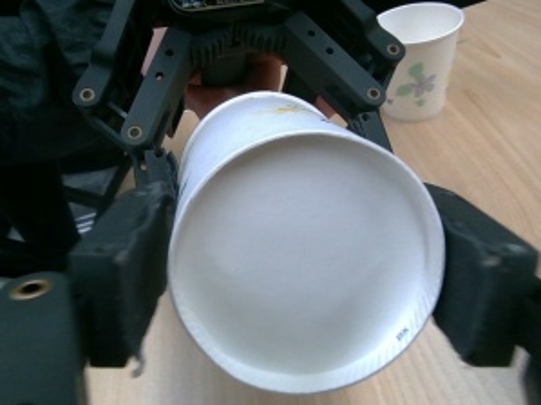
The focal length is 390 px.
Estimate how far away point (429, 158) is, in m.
0.32
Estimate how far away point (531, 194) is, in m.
0.27
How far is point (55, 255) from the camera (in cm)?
39.6
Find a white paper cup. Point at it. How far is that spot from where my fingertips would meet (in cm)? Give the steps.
Where the fingertips would meet: at (283, 210), depth ≈ 11.2 cm
White paper cup: at (308, 252), depth ≈ 7.6 cm
Ahead = object depth − fingertip depth = 7.6 − 11.2 = -3.6 cm
Right of the fingertips ≈ 0.2 cm
Down from the fingertips ≈ 0.6 cm
Total distance = √(ahead² + right² + down²) = √((-3.6)² + 0.2² + 0.6²) = 3.7 cm
